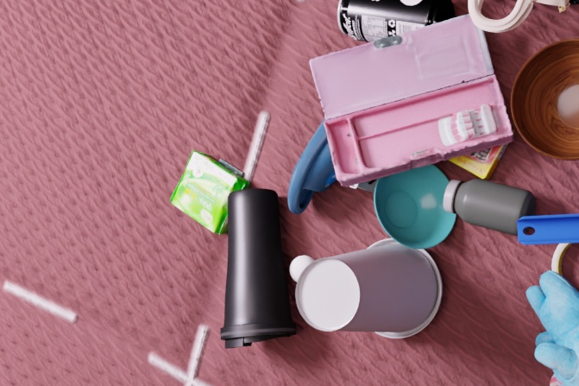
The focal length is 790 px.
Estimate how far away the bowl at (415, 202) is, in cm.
105.2
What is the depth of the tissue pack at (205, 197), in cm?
121.4
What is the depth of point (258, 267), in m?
1.079
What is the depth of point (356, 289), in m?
0.916
